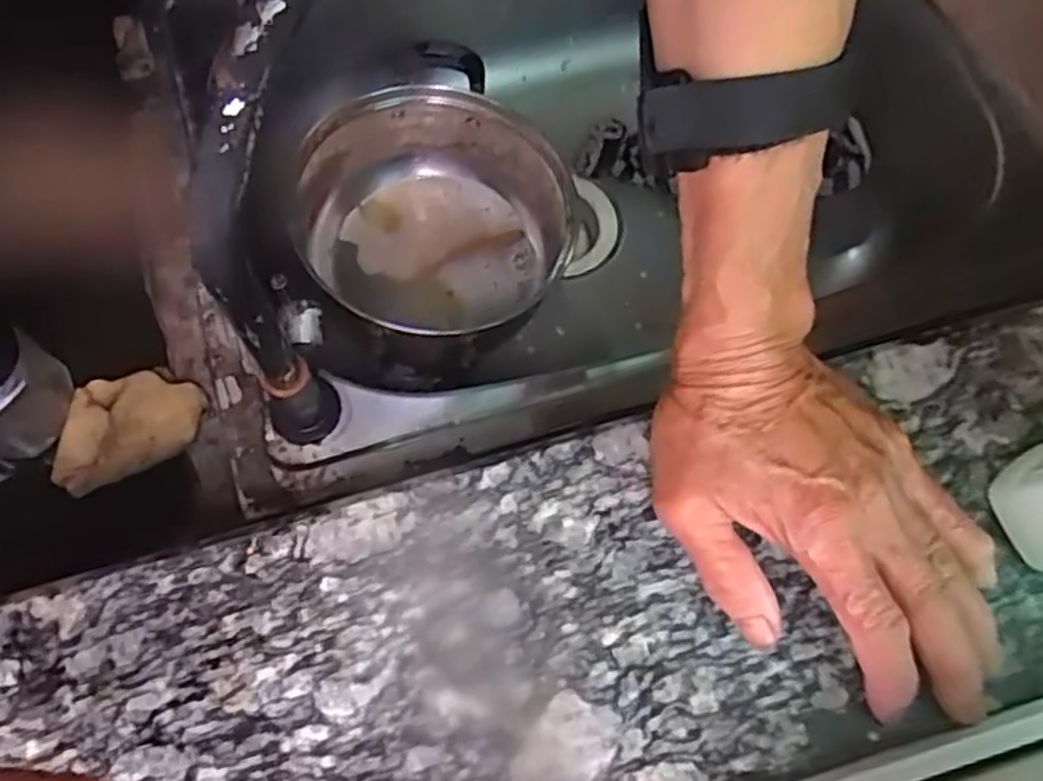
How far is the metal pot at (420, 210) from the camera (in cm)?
65.2
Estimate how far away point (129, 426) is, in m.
0.458
